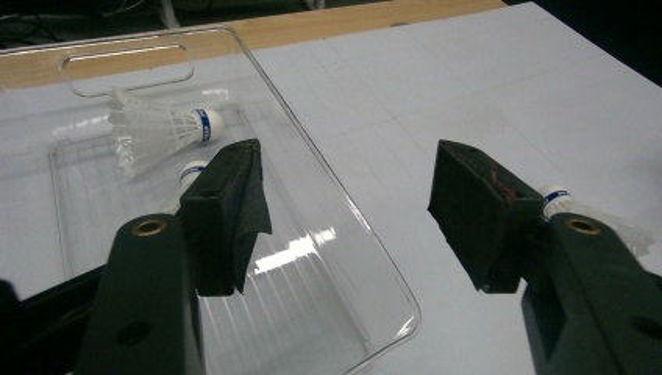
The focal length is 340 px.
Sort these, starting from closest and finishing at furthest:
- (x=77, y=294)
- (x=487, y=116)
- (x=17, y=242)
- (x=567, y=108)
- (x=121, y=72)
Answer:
(x=77, y=294), (x=17, y=242), (x=121, y=72), (x=487, y=116), (x=567, y=108)

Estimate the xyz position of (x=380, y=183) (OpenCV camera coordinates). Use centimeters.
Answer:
(4.2, -0.4, 29.1)

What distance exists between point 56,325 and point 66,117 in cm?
29.3

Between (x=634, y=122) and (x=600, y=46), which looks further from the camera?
(x=600, y=46)

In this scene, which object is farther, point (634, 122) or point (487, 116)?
point (634, 122)

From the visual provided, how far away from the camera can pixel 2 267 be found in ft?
0.681

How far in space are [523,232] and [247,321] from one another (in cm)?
17.8

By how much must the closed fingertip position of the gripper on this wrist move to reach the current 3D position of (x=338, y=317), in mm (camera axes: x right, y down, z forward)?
(0, 89, 111)

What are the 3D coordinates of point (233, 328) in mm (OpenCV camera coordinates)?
(-60, 86, 206)

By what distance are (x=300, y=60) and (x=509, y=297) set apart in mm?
309

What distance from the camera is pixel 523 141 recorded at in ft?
1.166

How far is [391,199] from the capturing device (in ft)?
0.928

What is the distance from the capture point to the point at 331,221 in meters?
0.262

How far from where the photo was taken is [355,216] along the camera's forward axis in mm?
177

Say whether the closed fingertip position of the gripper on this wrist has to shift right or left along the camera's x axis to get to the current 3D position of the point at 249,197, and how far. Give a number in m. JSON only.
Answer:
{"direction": "left", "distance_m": 0.028}

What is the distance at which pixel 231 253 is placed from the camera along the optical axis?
0.082 metres

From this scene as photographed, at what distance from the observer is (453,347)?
218 mm

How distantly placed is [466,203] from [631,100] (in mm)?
500

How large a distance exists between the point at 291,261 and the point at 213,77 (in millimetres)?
214

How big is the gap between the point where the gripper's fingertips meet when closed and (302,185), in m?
0.173

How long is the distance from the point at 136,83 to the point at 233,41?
0.409 feet

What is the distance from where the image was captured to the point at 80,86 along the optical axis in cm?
31.0

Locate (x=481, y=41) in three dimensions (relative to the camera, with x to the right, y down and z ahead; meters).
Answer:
(0.210, -0.205, 0.472)

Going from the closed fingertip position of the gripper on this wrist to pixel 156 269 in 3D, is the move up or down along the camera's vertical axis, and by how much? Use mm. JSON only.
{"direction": "down", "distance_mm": 20}

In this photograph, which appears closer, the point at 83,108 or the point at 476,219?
the point at 476,219

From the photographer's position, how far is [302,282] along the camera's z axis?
0.753ft

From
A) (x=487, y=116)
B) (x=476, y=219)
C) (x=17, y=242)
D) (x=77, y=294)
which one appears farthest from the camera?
(x=487, y=116)
